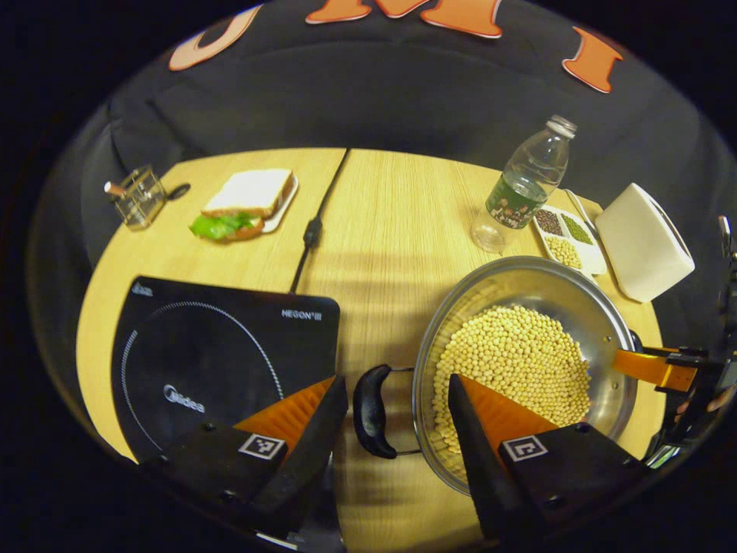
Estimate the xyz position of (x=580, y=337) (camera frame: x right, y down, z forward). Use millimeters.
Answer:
(250, 83, 201)

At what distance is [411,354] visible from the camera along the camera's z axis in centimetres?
22.0

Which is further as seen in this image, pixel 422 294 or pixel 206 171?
pixel 206 171

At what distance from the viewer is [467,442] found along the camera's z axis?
0.267ft

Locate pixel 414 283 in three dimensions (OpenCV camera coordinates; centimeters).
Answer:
(5.0, 0.8, 26.5)

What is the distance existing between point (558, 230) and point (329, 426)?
451 millimetres

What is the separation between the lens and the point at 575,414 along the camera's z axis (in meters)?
0.15

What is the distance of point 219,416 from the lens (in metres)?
0.13

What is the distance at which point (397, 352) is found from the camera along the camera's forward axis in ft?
0.72

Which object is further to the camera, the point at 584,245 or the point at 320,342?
the point at 584,245

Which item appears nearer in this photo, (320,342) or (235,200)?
(320,342)

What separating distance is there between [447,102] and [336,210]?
332mm

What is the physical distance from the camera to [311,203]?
1.066ft

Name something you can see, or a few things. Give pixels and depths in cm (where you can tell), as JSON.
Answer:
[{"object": "wooden table", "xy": [397, 231], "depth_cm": 30.6}, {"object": "black cooktop", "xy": [211, 362], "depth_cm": 15.7}, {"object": "pot", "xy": [527, 362], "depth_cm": 20.0}, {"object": "little glass holder", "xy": [138, 197]}, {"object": "sandwich", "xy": [246, 203], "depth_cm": 26.6}]

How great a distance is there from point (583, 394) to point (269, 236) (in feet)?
1.45

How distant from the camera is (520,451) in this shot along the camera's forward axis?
0.05 m

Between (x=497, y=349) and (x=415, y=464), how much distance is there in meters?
0.15

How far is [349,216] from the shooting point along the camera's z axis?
0.32 meters
